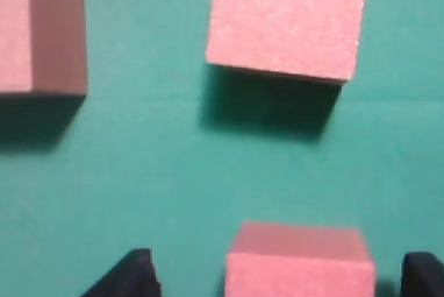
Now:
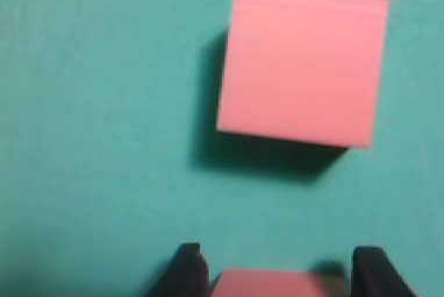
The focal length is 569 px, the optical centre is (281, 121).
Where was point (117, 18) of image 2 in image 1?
out of view
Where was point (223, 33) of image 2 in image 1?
out of view
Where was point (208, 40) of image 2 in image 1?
out of view
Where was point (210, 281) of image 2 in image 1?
on the gripper
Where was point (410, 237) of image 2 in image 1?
out of view
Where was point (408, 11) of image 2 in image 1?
out of view
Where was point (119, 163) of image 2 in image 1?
out of view
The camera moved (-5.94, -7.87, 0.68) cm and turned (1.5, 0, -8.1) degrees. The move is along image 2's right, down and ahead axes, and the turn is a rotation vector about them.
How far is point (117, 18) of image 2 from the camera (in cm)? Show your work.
Match in image 1: out of view, so can't triangulate
Depth by eye ≈ 14.2 cm
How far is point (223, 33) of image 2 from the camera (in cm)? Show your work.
Match in image 1: out of view, so can't triangulate
Depth by eye ≈ 14.1 cm
